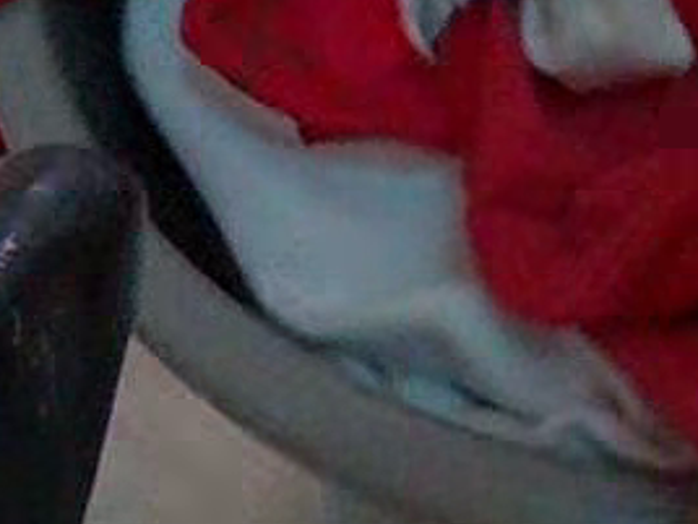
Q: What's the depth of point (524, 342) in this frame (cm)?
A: 19.1cm
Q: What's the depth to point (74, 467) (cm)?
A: 8.7cm
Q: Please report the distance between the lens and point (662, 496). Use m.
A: 0.167m
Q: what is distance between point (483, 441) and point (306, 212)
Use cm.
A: 6.3cm
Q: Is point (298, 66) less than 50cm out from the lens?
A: yep
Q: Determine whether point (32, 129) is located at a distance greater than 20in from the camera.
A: nope
